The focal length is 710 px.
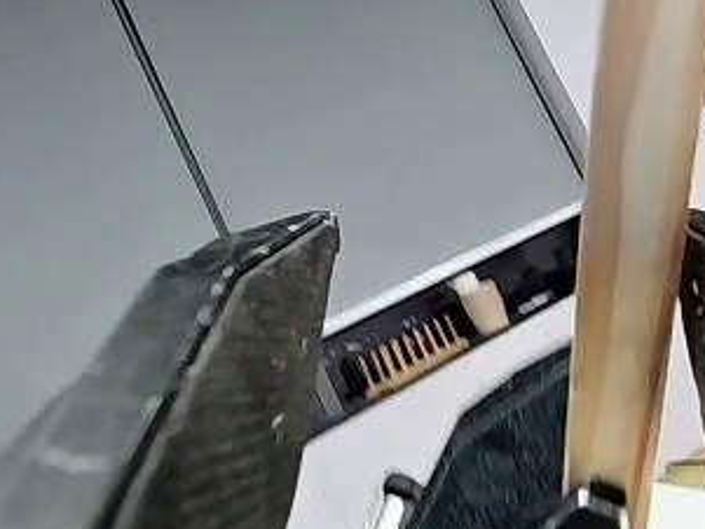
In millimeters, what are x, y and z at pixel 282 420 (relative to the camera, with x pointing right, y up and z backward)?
(-8, -18, -86)

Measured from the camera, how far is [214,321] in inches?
2.80

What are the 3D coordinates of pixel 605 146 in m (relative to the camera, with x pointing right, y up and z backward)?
(0.031, 0.015, -0.084)

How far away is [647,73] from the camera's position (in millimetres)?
78

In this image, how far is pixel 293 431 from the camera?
0.090 metres

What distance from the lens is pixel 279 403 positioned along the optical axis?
85 millimetres

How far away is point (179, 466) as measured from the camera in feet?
0.215

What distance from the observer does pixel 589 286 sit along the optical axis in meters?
0.096

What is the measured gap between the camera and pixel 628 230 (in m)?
0.084

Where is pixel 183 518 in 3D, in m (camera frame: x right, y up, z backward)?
(-0.014, -0.022, -0.067)

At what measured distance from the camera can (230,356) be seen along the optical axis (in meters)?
0.072

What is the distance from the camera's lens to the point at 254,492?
0.078m
